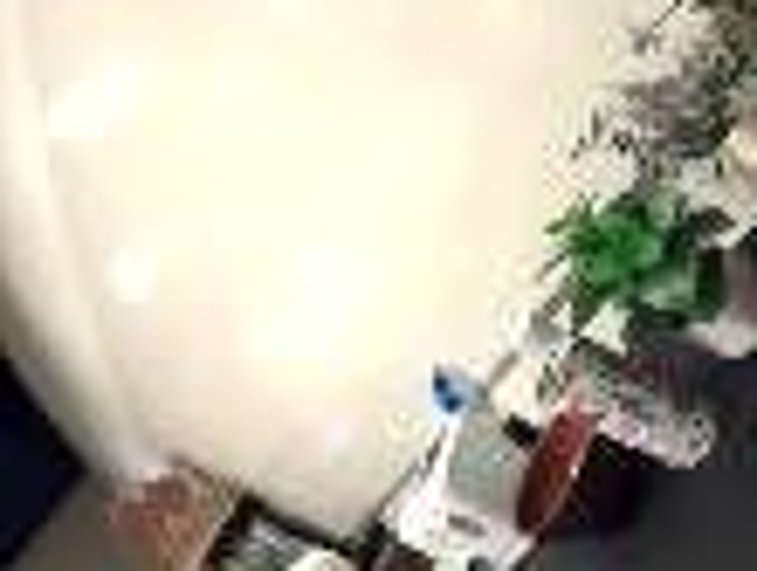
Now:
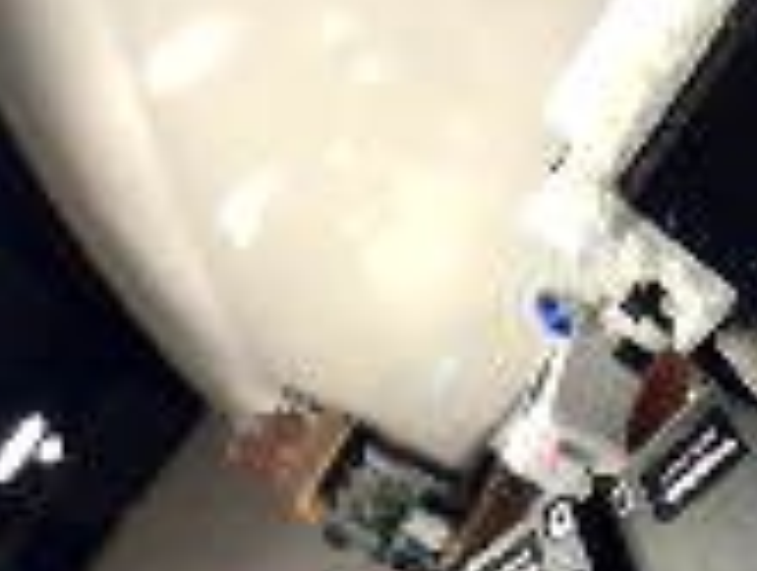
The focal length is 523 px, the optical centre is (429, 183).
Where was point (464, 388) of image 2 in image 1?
[354, 463]
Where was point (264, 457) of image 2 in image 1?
[148, 524]
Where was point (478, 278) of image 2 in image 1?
[370, 351]
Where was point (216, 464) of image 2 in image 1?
[99, 529]
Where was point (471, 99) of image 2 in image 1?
[374, 173]
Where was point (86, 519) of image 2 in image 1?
out of view
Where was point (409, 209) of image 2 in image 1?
[306, 277]
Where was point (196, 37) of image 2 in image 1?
[106, 85]
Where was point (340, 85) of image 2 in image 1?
[246, 149]
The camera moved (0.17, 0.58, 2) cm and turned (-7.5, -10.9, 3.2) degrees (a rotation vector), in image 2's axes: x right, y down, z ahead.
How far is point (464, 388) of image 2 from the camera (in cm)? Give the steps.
Same point in image 1: (354, 463)
Lens distortion: too large to triangulate
Depth ~ 156.0 cm
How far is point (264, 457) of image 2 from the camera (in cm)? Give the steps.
Same point in image 1: (148, 524)
Lens distortion: too large to triangulate
Depth ~ 233.9 cm
